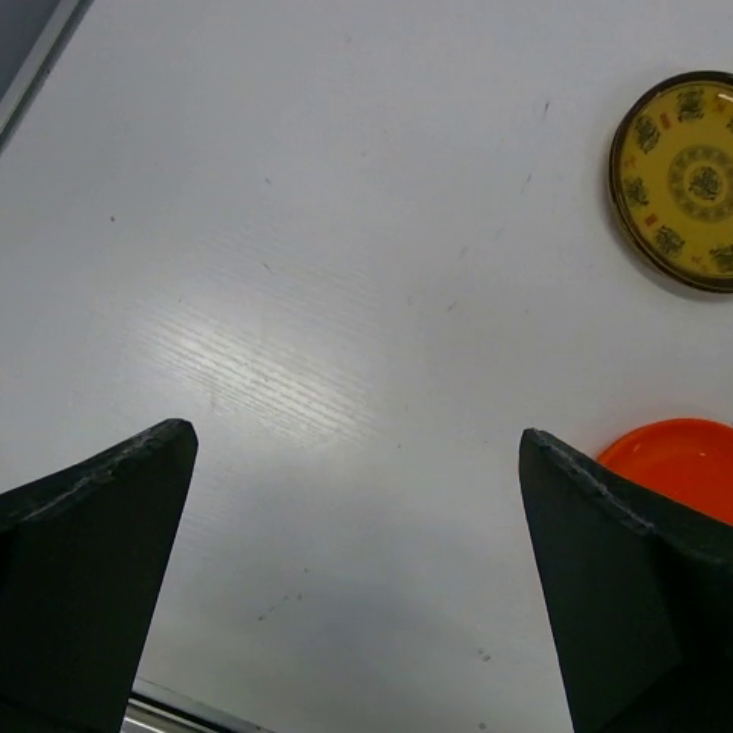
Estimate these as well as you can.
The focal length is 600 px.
The TCP must translate sideways to align with the yellow patterned plate at column 715, row 167, by 9.3 inches to the right.
In the left-right direction, the orange plate at column 701, row 464 is displaced from the claw by 8.3 inches to the right.
Only counting the approach direction, the orange plate at column 701, row 464 is forward of the fingertip plane by 4.5 inches.
Along the gripper's pointing direction, the yellow patterned plate at column 715, row 167 lies ahead of the fingertips by 11.3 inches.
